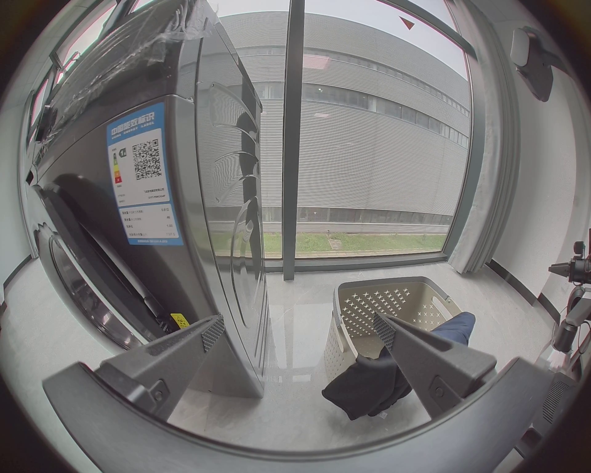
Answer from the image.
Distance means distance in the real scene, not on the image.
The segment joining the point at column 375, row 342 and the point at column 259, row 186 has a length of 759 millimetres.
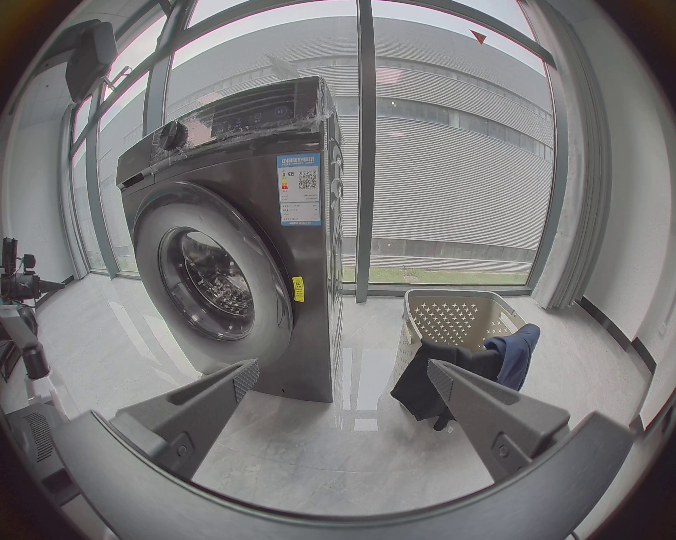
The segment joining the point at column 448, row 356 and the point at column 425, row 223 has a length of 882 millimetres.
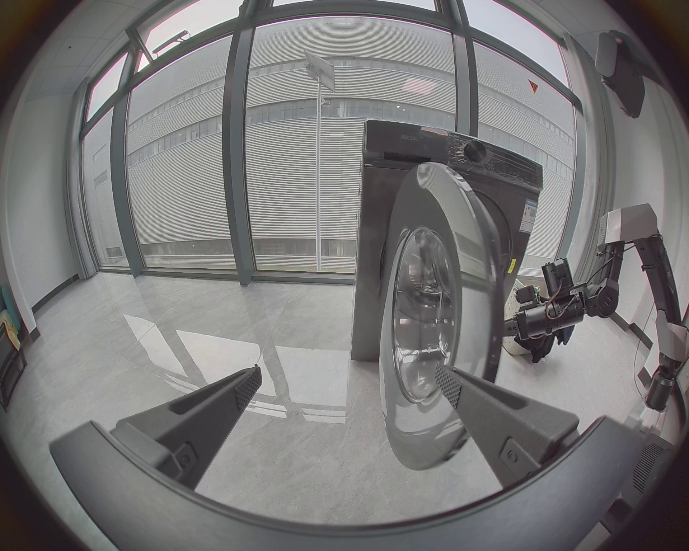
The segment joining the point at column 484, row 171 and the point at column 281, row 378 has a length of 968 millimetres.
